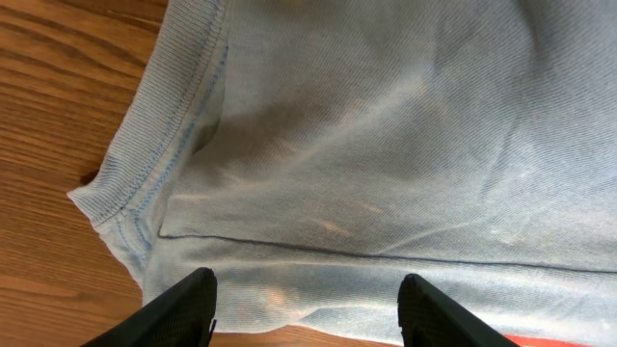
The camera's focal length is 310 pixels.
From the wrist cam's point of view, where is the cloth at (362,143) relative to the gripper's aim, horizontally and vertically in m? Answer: 0.020 m right, 0.032 m up
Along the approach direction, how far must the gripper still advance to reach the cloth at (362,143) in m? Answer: 0.036 m
